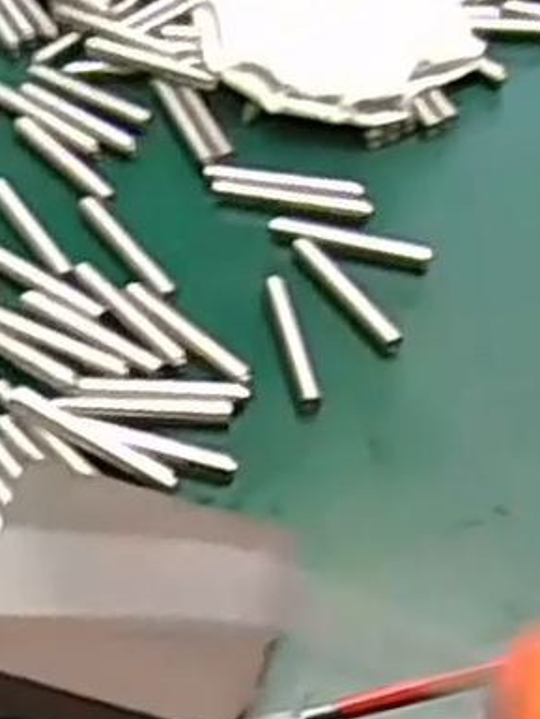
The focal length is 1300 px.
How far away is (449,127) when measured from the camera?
54.1 cm

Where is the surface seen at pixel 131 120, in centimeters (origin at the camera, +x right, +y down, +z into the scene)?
(-5.6, -9.5, 53.4)

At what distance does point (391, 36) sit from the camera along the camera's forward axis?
54.0cm

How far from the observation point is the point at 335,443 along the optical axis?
0.424 metres

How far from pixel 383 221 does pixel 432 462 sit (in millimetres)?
111

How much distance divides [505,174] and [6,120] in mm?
197

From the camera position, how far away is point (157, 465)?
406 mm

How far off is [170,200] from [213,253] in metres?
0.034

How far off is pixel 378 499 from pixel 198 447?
59 millimetres

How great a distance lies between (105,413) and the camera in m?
0.418

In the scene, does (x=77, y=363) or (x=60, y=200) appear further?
(x=60, y=200)

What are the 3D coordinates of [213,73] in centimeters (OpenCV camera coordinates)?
(-2.3, -11.1, 53.1)

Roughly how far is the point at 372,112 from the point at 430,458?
0.160 meters

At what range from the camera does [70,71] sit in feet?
1.813

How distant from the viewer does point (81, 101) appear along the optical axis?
54.1 cm

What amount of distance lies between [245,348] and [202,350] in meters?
0.017

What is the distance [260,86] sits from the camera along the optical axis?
0.522 m

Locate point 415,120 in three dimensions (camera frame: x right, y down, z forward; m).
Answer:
(0.057, -0.093, 0.534)

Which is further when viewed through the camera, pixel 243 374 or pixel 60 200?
pixel 60 200

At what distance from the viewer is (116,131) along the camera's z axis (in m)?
0.520

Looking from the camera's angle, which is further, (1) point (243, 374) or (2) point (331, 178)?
(2) point (331, 178)
